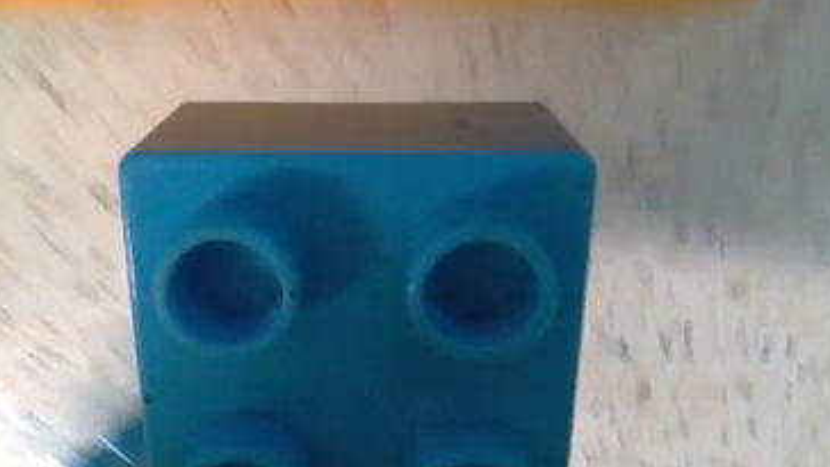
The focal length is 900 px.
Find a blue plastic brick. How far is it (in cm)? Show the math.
Pixel: (359, 274)
Opposite edges: (153, 460), (566, 460)
Size in the image = 566 − 153 = 413 px
Actual size ≈ 3.2 cm
Depth = focal length × actual size ÷ size in the image = 900 × 3.2 ÷ 413 = 7.0 cm
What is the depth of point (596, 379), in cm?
15.8
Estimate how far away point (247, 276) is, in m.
0.065
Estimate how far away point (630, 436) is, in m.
0.159
